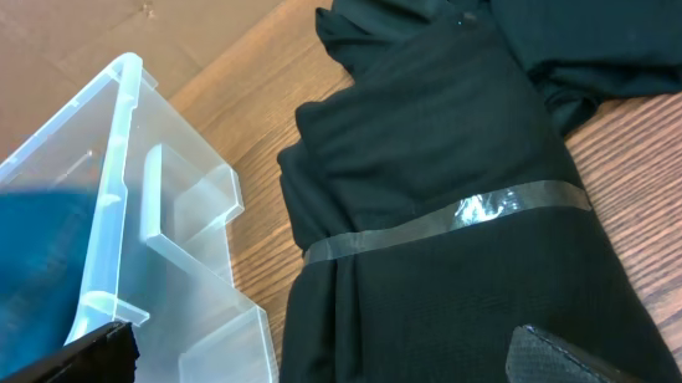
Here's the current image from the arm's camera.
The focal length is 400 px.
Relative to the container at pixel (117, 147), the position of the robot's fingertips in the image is lower.
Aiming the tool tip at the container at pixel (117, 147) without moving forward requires 11.4 cm to the left and 0.4 cm up.
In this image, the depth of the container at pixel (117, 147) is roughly 22.3 cm.
